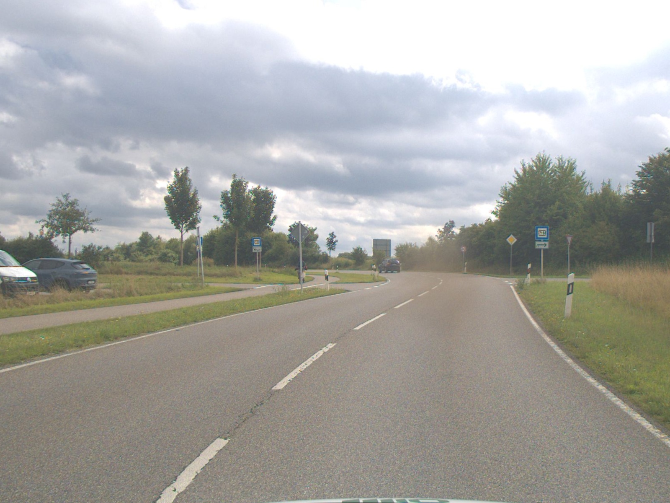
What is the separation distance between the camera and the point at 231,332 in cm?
1300

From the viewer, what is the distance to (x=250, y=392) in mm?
7311

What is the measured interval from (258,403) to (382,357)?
3328 mm

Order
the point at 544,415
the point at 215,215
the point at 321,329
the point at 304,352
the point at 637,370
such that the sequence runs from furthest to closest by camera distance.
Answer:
the point at 215,215 > the point at 321,329 > the point at 304,352 > the point at 637,370 > the point at 544,415

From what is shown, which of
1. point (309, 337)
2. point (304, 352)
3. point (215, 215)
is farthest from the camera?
point (215, 215)

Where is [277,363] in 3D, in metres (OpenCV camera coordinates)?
(-0.79, 1.46, 9.30)

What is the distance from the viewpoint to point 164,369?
869 centimetres

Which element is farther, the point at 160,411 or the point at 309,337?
the point at 309,337

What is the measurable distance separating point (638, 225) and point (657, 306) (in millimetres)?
33310

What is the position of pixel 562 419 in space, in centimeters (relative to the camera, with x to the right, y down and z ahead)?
(213, 150, 628)

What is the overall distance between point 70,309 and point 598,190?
4244cm

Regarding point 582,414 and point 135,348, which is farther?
point 135,348

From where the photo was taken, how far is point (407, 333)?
12.7 metres

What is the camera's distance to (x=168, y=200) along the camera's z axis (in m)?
51.1

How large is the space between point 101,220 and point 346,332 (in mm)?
41515

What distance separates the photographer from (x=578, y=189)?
56.9m

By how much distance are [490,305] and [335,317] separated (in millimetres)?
5789

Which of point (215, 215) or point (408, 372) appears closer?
point (408, 372)

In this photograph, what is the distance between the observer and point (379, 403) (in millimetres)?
6864

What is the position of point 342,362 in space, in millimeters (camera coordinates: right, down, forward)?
(104, 1446, 9268)

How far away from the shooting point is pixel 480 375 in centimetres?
847

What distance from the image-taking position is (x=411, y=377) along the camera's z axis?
27.4ft

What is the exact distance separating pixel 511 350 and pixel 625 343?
7.67 feet
